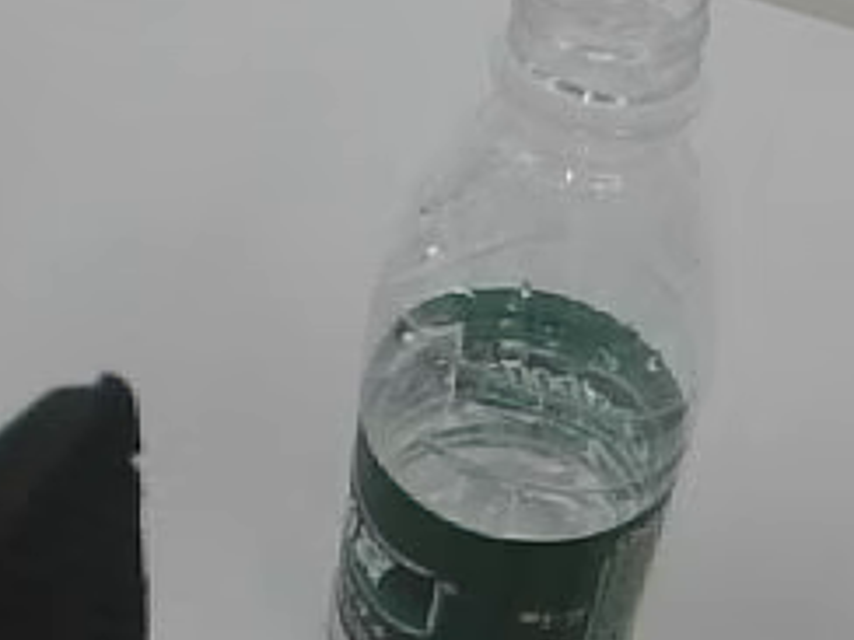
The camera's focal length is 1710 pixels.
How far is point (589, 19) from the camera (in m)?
0.249
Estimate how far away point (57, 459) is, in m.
0.102
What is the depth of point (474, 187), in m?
0.275
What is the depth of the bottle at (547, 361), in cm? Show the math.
Real size ~ 5.7 cm
Edge pixels: (370, 338), (700, 381)
Size in pixels = sqrt((700 - 370)**2 + (381 - 338)**2) = 333 px
Depth = focal length * real size / size in pixels = 1710 * 5.7 / 333 = 29.3 cm
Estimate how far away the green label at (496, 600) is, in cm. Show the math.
Real size ~ 5.4 cm
Edge pixels: (341, 566), (628, 629)
Size in pixels = sqrt((628 - 341)**2 + (629 - 566)**2) = 294 px
Depth = focal length * real size / size in pixels = 1710 * 5.4 / 294 = 31.4 cm
